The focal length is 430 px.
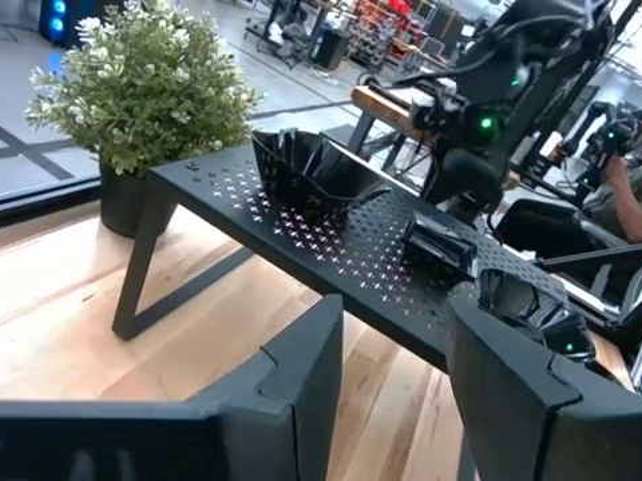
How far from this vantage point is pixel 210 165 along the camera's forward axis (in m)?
0.318

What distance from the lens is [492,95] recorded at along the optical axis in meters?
0.448

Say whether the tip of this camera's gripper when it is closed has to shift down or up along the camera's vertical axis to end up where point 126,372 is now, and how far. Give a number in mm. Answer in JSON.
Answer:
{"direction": "down", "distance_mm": 78}

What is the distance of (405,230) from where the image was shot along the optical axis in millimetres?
354

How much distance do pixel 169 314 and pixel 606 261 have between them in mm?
691

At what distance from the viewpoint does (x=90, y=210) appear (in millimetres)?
470

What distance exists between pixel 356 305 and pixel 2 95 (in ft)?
8.362

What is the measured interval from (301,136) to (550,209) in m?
1.923

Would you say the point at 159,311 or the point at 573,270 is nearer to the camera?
the point at 159,311

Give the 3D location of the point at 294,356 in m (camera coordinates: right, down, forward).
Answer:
(-0.004, 0.019, 0.072)

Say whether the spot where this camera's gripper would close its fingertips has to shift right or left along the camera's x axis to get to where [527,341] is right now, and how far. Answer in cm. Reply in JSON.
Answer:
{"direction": "right", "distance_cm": 1.8}

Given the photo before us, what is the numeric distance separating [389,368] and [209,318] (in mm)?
190

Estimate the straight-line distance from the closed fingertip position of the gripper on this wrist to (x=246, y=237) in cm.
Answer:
17.7

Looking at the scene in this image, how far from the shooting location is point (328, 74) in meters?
5.499

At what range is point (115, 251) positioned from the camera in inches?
17.12

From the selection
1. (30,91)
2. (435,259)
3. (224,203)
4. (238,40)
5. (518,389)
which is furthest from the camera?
(238,40)

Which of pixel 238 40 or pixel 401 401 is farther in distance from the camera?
pixel 238 40

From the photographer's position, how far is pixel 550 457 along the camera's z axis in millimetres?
58

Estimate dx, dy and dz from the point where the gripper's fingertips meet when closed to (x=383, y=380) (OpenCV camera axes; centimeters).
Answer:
(4.2, 12.1, 32.3)

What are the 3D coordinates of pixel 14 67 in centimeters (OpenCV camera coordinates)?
(-162.2, -92.0, 245.6)

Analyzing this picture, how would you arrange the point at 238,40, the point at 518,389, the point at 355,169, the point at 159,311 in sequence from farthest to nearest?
1. the point at 238,40
2. the point at 159,311
3. the point at 355,169
4. the point at 518,389

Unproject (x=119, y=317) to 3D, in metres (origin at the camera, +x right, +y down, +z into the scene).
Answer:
(-0.153, 0.059, 0.346)

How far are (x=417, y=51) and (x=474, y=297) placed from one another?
5.570m

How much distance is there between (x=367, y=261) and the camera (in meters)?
0.296

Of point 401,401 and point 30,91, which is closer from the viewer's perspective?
point 401,401

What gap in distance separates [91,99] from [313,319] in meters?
0.320

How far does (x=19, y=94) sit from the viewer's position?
88.21 inches
